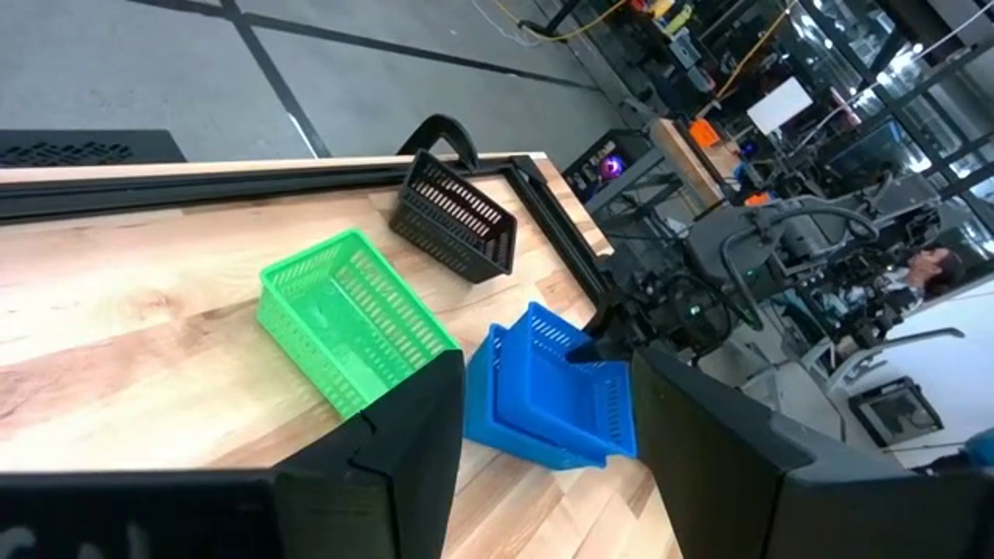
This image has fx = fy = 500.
The lateral move that lines the hand up with the blue basket at <488, 432> is 2.3 centimetres left.
To face the blue basket at <488, 432> head-on, the arm should shift in its camera frame down.
Laterally, the green basket at <350, 323> lies away from the gripper tips by 15.1 centimetres left.
Only counting the approach direction, the green basket at <350, 323> is forward of the fingertip plane by 32.6 centimetres.
Depth-wise, along the approach, the blue basket at <488, 432> lies in front of the fingers by 29.0 centimetres.
